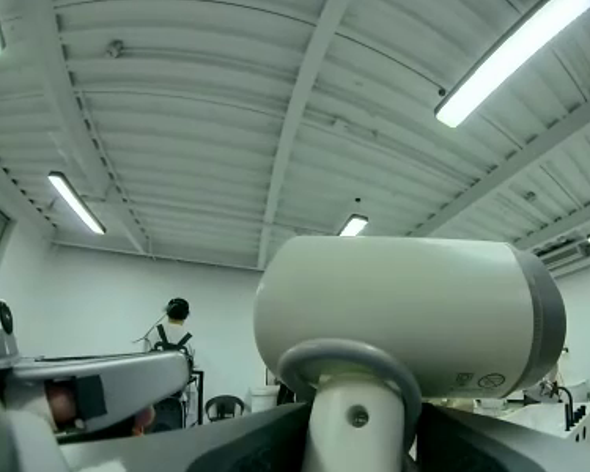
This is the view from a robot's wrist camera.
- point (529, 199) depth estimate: 1.97 m.
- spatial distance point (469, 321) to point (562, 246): 4.67 m.
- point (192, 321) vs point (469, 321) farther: Point (192, 321).
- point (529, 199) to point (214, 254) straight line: 4.69 m.
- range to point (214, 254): 4.22 m.
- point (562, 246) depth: 2.30 m.
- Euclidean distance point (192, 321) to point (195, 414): 1.51 m.
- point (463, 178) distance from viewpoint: 2.06 m.
